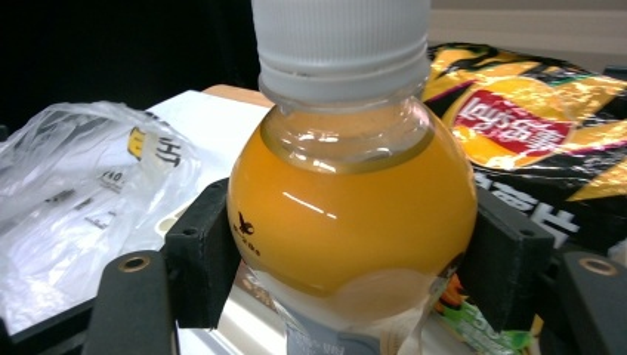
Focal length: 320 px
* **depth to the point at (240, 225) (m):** 0.071
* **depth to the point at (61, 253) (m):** 0.350
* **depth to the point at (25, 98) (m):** 1.108
